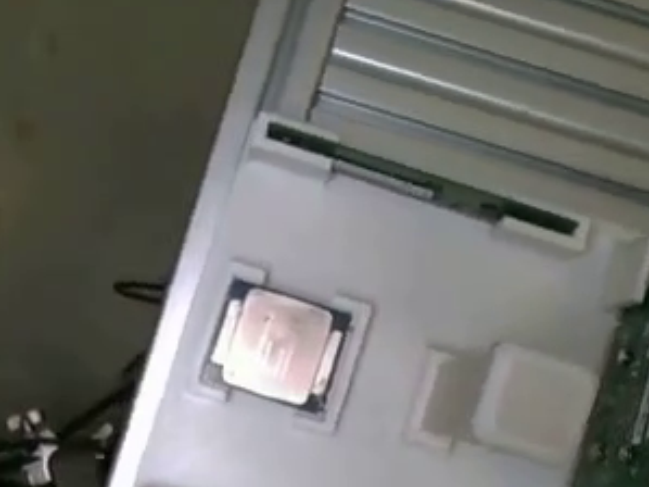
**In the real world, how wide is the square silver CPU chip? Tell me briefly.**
My estimate is 5.1 centimeters.

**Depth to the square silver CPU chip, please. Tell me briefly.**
The depth is 35.5 centimeters.

